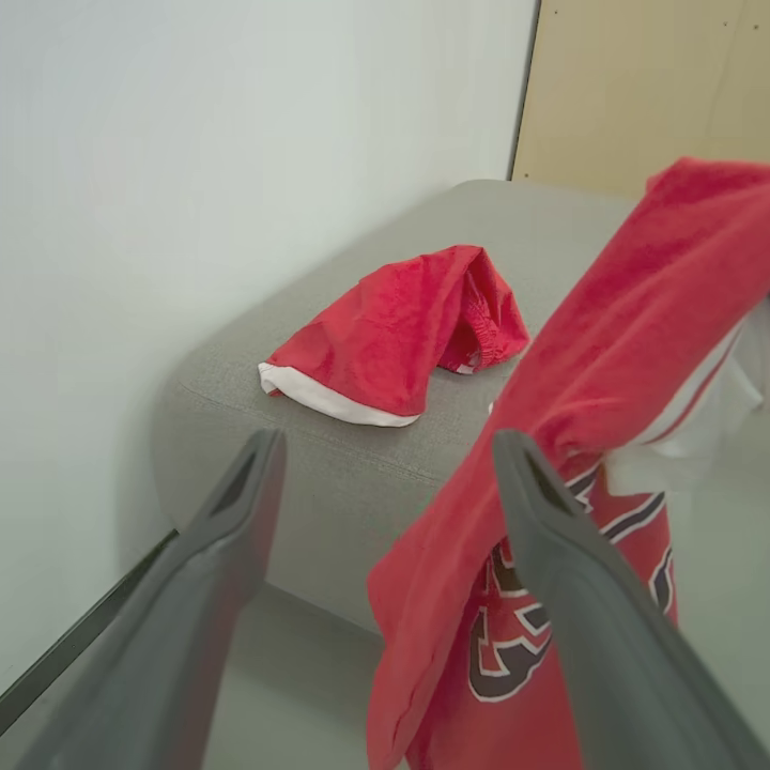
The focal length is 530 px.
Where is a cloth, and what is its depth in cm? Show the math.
Pixel: (426, 317)
Opposite edges: (305, 404), (500, 276)
Size in the image = √((500 − 305)² + (404 − 276)²) = 233 px
Physical size ≈ 21.3 cm
Distance = focal length × physical size ÷ size in the image = 530 × 21.3 ÷ 233 = 48.5 cm
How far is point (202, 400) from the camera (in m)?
0.540
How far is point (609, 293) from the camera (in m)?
0.159
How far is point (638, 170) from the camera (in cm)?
175.5
